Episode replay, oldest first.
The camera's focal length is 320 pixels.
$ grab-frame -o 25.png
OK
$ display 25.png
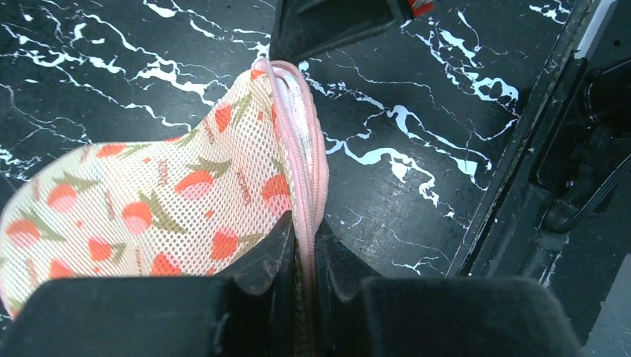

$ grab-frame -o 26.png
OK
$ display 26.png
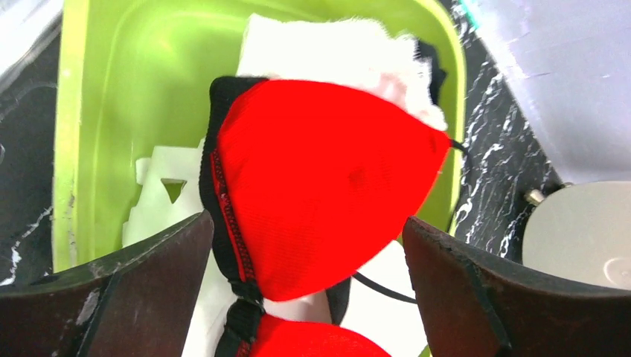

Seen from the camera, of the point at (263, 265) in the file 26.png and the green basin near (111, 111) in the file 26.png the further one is the green basin near (111, 111) in the file 26.png.
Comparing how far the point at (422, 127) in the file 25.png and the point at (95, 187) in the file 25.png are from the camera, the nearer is the point at (95, 187) in the file 25.png.
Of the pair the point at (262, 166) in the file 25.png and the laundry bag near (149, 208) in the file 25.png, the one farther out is the laundry bag near (149, 208) in the file 25.png.
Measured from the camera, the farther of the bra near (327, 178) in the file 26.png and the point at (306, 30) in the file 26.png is the point at (306, 30) in the file 26.png.
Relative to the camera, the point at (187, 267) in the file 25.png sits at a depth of 18.9 cm.
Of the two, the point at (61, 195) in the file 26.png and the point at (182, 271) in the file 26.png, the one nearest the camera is the point at (182, 271) in the file 26.png.
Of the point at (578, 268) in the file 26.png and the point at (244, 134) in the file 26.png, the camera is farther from the point at (578, 268) in the file 26.png.
